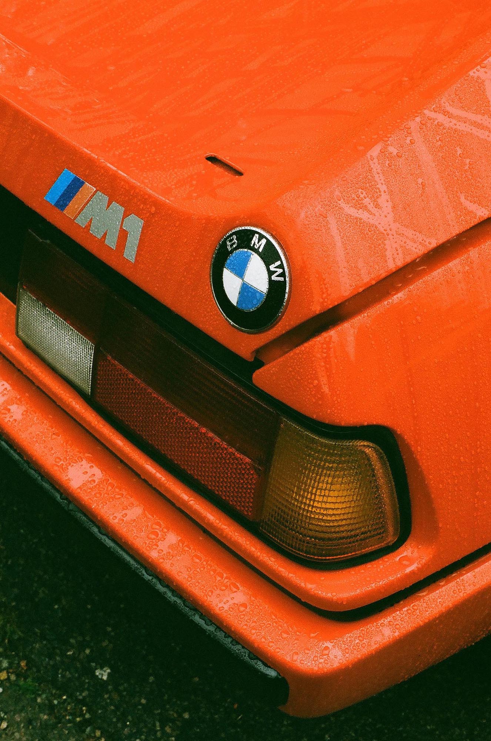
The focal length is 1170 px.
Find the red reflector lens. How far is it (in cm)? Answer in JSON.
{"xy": [177, 436], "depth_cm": 95.0}
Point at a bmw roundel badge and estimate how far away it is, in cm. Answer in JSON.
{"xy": [249, 278], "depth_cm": 84.3}
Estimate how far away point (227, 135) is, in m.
0.939
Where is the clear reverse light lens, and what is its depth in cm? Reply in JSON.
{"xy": [54, 341], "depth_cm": 101.2}
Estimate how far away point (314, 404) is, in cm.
84.8
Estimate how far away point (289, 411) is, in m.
0.877
